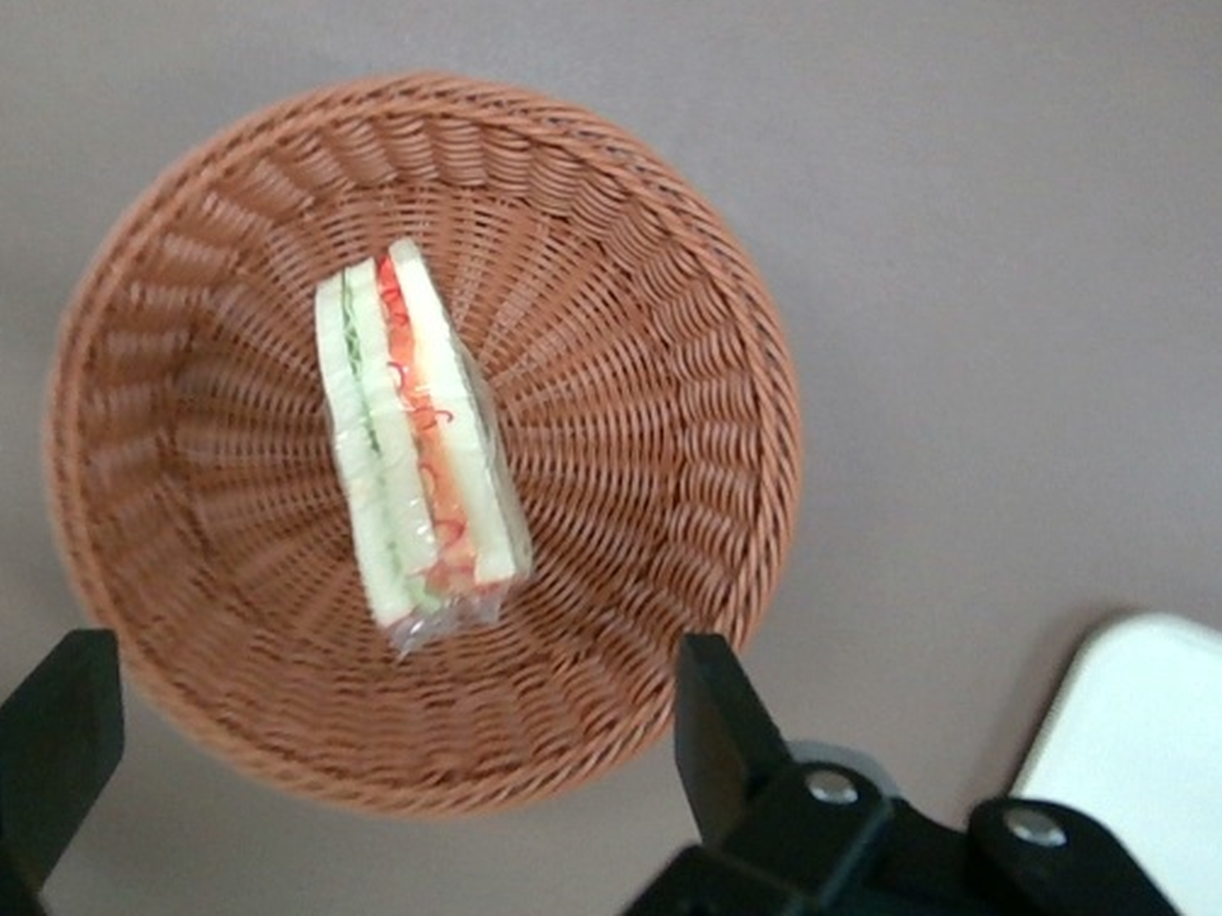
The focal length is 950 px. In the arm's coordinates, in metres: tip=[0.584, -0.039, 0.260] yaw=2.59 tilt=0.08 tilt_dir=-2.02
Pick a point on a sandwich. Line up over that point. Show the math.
Sandwich: pixel (411, 445)
Where the gripper would land: (439, 470)
Offset right in the image ≈ -0.009 m
Offset up in the image ≈ 0.006 m
Image right, in the arm's axes = (cos(yaw), sin(yaw)) = (cos(2.59), sin(2.59)) = (-0.852, 0.524)
Image up, in the arm's axes = (-sin(yaw), cos(yaw)) = (-0.524, -0.852)
Move = offset right · image right + offset up · image up = -0.009 · (-0.852, 0.524) + 0.006 · (-0.524, -0.852) = (0.005, -0.010) m
Target = tip + move = (0.584, -0.039) + (0.005, -0.010) = (0.589, -0.049) m
Length of the move = √(0.005² + (-0.010)²) = 0.011 m
Lined up before the move (within 0.02 m)? 0.011 < 0.02, so yes
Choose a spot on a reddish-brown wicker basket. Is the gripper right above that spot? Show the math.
Reddish-brown wicker basket: pixel (664, 382)
Where the gripper would land: (439, 470)
Offset right in the image ≈ 0.092 m
Offset up in the image ≈ 0.015 m
Image right, in the arm's axes = (cos(yaw), sin(yaw)) = (cos(2.59), sin(2.59)) = (-0.852, 0.524)
Image up, in the arm's axes = (-sin(yaw), cos(yaw)) = (-0.524, -0.852)
Move = offset right · image right + offset up · image up = 0.092 · (-0.852, 0.524) + 0.015 · (-0.524, -0.852) = (-0.086, 0.035) m
Target = tip + move = (0.584, -0.039) + (-0.086, 0.035) = (0.498, -0.004) m
Length of the move = √((-0.086)² + 0.035²) = 0.093 m
Lined up (within 0.02 m)? 0.093 ≥ 0.02, so no
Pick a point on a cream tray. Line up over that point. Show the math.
Cream tray: pixel (1150, 747)
Where the gripper would land: (439, 470)
Offset right in the image ≈ 0.320 m
Offset up in the image ≈ -0.157 m
Image right, in the arm's axes = (cos(yaw), sin(yaw)) = (cos(2.59), sin(2.59)) = (-0.852, 0.524)
Image up, in the arm's axes = (-sin(yaw), cos(yaw)) = (-0.524, -0.852)
Move = offset right · image right + offset up · image up = 0.320 · (-0.852, 0.524) + (-0.157) · (-0.524, -0.852) = (-0.190, 0.301) m
Target = tip + move = (0.584, -0.039) + (-0.190, 0.301) = (0.394, 0.262) m
Length of the move = √((-0.190)² + 0.301²) = 0.356 m
Lined up before the move (within 0.02 m)? 0.356 ≥ 0.02, so no
